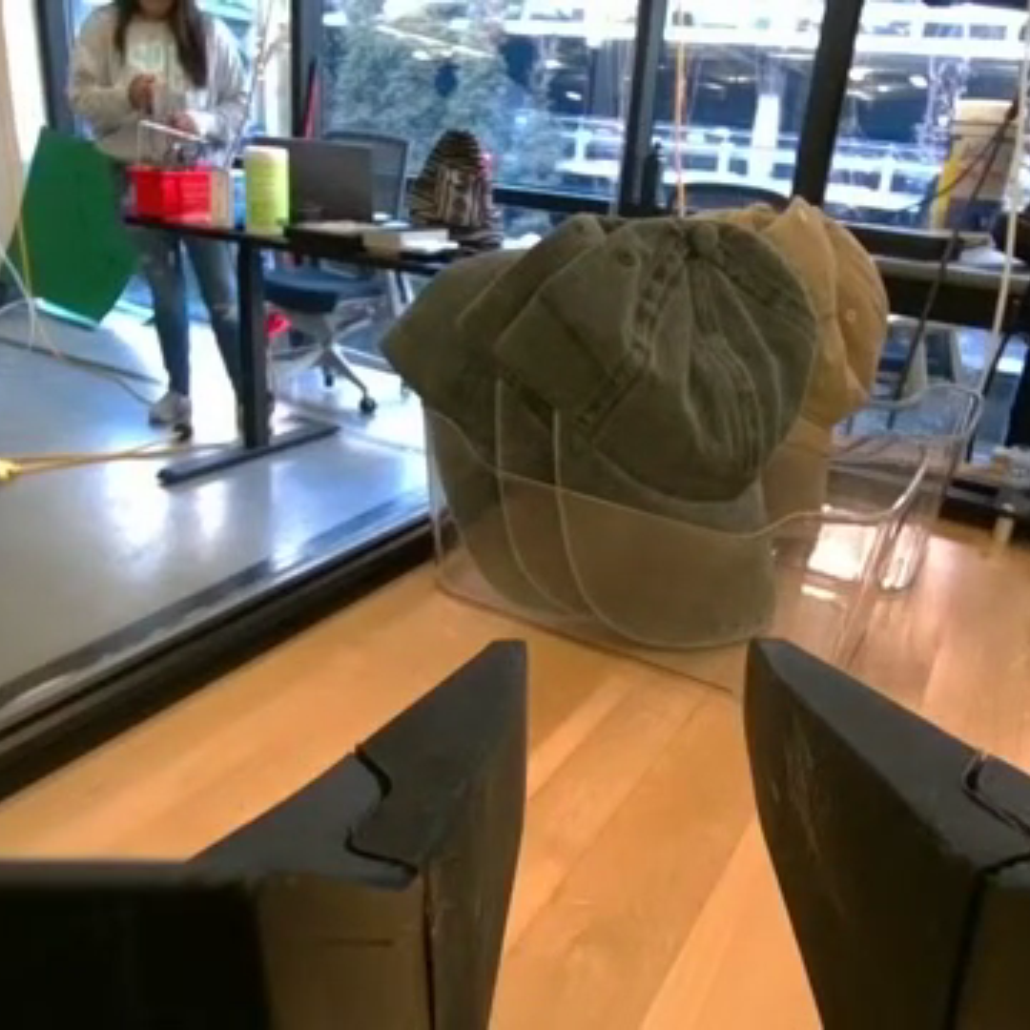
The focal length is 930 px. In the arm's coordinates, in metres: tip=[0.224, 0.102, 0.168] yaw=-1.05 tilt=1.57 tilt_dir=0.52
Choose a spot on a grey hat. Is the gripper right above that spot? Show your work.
Grey hat: at (616, 370)
Going straight down, the gripper lands: below the image
Gap right in the image ~ 0.020 m
Gap up in the image ~ 0.353 m
Image right, in the arm's axes = (cos(yaw), sin(yaw)) = (cos(-1.05), sin(-1.05)) = (0.498, -0.867)
Image up, in the arm's axes = (-sin(yaw), cos(yaw)) = (0.867, 0.498)
Move = gap right * image right + gap up * image up = 0.020 * (0.498, -0.867) + 0.353 * (0.867, 0.498) = (0.316, 0.158) m
New position = tip + move = (0.224, 0.102) + (0.316, 0.158) = (0.540, 0.260) m
Length of the move = sqrt(0.316**2 + 0.158**2) = 0.353 m
Lined up (within 0.02 m)? 0.353 >= 0.02, so no
